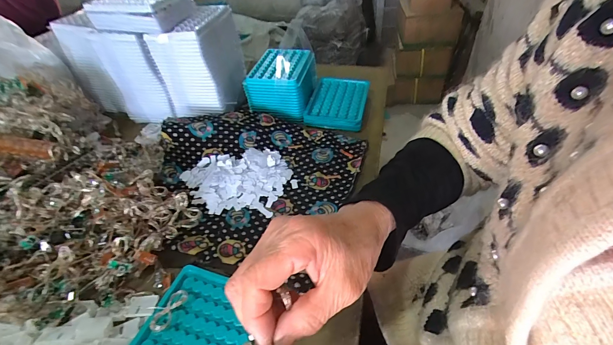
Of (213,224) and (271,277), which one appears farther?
(213,224)

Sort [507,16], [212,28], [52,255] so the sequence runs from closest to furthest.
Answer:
[52,255] → [212,28] → [507,16]

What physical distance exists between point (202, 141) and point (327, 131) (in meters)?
0.192

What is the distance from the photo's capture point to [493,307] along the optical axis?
20.3 cm

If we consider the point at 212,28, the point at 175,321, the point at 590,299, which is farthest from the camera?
the point at 212,28

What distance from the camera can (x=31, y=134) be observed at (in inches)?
16.51

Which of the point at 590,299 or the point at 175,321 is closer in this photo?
the point at 590,299

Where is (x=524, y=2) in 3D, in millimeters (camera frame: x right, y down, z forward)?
(836, -650, 1165)

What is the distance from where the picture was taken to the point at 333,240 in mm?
192

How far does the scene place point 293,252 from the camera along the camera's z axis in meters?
0.179

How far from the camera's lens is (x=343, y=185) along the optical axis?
1.333 ft

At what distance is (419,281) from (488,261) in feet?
0.601

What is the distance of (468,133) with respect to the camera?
0.307 m

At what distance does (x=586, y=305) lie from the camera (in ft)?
0.427

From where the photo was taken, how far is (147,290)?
0.315 meters

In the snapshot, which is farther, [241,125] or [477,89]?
[241,125]

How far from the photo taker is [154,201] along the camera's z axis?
377mm

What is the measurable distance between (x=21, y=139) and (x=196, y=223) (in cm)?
27.1

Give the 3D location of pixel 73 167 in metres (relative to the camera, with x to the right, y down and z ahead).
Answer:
(-0.340, -0.008, 0.443)

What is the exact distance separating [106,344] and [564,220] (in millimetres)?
343

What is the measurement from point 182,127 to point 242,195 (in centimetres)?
13.8

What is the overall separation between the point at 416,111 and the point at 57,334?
1947 mm

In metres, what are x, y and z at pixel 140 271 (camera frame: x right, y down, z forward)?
(-0.178, 0.106, 0.326)
